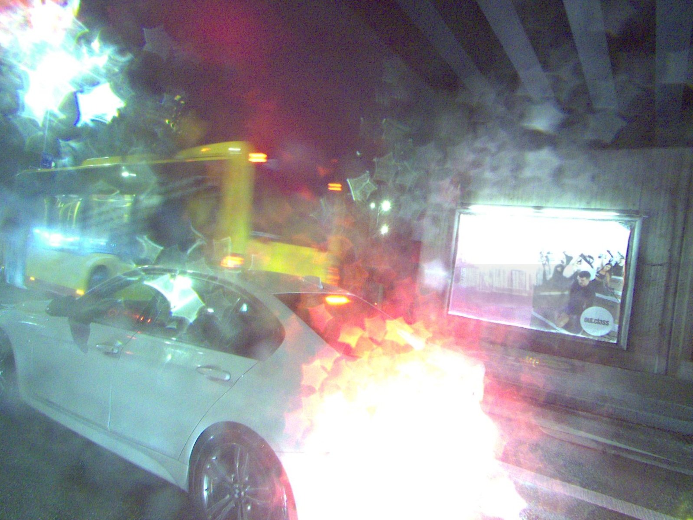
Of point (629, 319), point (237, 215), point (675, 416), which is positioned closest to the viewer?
point (237, 215)

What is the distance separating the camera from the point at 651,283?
9.23 metres

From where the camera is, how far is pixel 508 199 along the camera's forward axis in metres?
10.6

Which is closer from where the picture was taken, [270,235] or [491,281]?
[270,235]

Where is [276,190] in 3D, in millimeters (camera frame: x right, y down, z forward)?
(-981, -923, 5937)

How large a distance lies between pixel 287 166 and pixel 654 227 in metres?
7.98

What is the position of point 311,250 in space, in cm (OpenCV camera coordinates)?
(-56, -14, 670)

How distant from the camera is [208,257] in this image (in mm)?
5859

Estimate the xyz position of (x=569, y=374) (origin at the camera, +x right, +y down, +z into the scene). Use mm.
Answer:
(4120, 2036, 8051)

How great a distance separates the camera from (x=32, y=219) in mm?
9248

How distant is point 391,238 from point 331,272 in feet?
36.2

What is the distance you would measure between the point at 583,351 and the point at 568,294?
125cm

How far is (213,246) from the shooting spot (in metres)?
5.96

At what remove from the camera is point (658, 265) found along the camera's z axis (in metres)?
9.21

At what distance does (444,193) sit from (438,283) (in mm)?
2264

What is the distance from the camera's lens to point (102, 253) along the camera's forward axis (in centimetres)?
760

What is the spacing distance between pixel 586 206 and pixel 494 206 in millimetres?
1985

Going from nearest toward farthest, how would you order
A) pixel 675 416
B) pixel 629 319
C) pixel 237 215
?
pixel 237 215
pixel 675 416
pixel 629 319

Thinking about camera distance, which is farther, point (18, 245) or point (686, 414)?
point (18, 245)

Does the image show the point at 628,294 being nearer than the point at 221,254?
No

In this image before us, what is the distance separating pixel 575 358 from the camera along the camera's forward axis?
9.68 metres

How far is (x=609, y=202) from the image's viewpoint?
9.67m

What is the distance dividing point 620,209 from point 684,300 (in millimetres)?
2148
